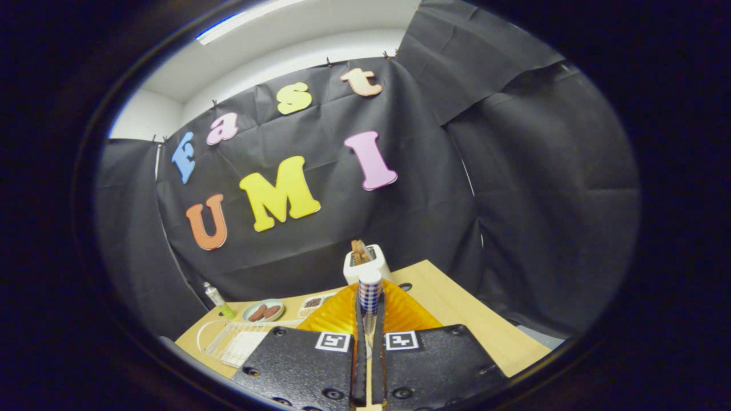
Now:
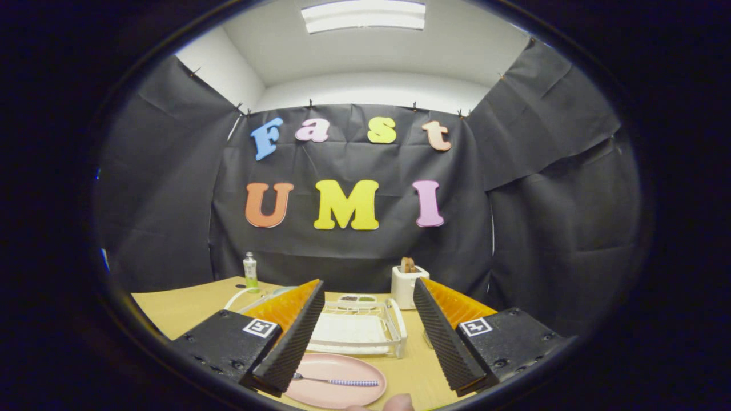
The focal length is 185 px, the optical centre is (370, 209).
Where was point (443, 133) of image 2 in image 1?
[369, 78]
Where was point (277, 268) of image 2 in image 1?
[246, 284]
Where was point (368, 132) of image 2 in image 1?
[278, 106]
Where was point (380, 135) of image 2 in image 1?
[292, 103]
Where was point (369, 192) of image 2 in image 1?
[296, 171]
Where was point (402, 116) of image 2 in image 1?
[314, 75]
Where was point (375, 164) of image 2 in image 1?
[295, 137]
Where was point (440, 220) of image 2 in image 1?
[392, 176]
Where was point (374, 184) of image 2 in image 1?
[299, 159]
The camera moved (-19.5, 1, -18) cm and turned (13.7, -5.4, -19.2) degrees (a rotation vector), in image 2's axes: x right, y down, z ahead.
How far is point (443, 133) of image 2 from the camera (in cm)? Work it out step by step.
Same point in image 1: (369, 78)
Lens distortion: too large to triangulate
Estimated depth: about 110.7 cm
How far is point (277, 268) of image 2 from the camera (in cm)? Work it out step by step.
Same point in image 1: (246, 284)
Lens distortion: too large to triangulate
Estimated depth: about 84.5 cm
